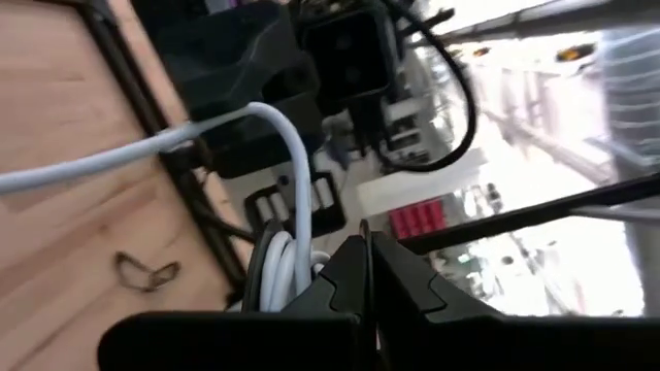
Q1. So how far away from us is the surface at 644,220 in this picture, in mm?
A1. 587 millimetres

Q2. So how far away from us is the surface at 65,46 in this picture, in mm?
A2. 628 millimetres

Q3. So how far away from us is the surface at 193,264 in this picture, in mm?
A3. 760 millimetres

